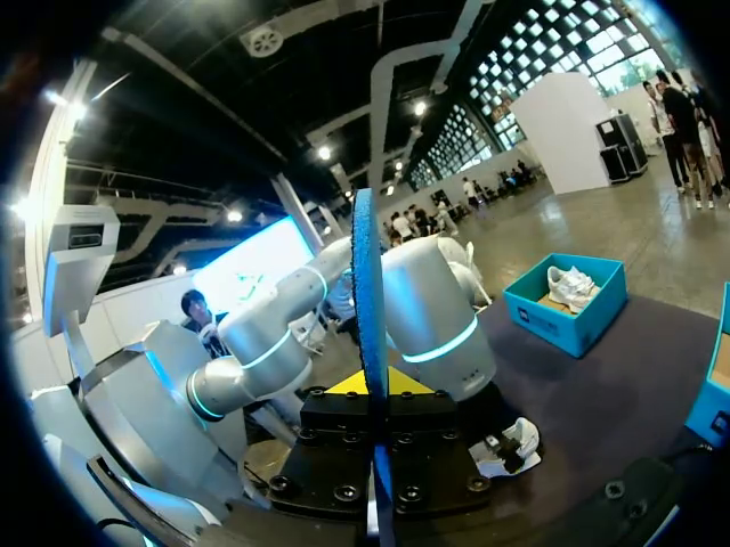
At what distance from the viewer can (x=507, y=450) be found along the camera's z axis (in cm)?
34.8

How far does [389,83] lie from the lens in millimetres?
4469

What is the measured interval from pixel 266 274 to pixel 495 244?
3892mm

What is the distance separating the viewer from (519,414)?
0.458 meters

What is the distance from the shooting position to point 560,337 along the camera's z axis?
0.528 meters

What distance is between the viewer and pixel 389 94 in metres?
4.856

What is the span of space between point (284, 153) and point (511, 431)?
259.85 inches

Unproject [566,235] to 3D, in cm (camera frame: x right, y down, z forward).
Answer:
(267.0, -64.8, 266.7)

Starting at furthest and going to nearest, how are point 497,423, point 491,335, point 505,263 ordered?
point 505,263
point 491,335
point 497,423

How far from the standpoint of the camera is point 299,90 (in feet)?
11.979

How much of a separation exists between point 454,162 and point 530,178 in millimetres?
2509

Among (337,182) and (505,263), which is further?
(337,182)

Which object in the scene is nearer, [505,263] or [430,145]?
[505,263]

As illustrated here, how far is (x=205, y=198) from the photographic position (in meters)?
4.662

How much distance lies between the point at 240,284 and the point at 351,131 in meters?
5.741

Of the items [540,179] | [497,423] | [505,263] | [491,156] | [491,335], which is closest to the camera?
[497,423]

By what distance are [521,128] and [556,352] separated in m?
6.420

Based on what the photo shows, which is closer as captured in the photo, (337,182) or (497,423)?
(497,423)

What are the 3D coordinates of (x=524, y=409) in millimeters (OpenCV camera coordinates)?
(359, 325, 460)

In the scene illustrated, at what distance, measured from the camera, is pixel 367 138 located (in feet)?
20.434

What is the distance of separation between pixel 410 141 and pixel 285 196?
13.987 ft

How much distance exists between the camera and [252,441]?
86.03 inches

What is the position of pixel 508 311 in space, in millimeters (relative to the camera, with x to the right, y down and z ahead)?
(532, 132, 902)
